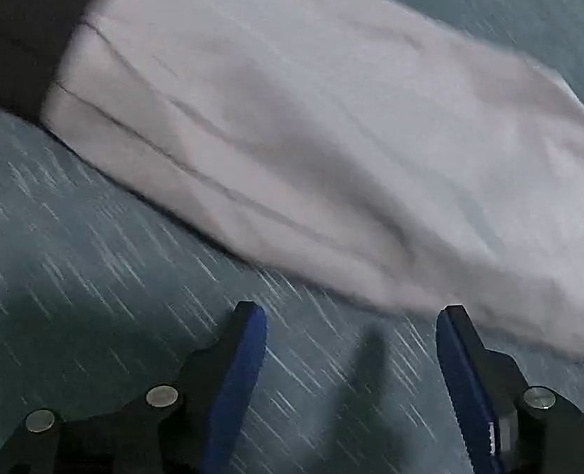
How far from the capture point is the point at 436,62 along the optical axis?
0.181 metres

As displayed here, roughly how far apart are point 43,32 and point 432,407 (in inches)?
7.42

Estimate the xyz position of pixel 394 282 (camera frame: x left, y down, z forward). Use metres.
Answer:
(-0.035, 0.016, 0.149)

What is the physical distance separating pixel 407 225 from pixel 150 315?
87mm

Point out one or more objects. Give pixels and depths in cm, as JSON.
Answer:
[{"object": "black cuff", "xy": [54, 27], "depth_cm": 12.1}]

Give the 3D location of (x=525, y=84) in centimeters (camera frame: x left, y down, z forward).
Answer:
(-11.4, -7.5, 18.6)

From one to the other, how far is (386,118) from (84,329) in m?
0.126

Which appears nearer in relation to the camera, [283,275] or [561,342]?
[283,275]

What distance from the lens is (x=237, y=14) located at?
14.9 cm

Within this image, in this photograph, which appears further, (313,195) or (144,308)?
(313,195)

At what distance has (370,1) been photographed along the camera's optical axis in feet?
0.577

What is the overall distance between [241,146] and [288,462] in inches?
3.88

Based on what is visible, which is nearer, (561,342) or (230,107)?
(230,107)

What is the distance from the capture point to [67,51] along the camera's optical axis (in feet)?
0.395

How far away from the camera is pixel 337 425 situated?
0.131m

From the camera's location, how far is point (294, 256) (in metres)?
0.138

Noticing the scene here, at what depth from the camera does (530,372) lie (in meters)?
0.173

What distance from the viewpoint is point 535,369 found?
0.574 ft
